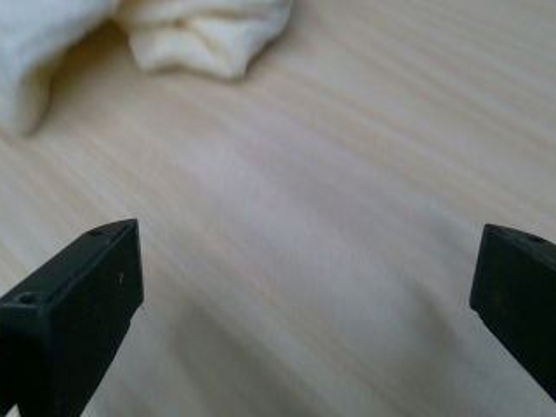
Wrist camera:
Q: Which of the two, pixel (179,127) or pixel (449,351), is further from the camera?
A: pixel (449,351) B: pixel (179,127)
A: B: pixel (179,127)
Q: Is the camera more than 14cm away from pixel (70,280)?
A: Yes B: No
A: B: No
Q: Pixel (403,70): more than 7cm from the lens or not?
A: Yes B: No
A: A: Yes
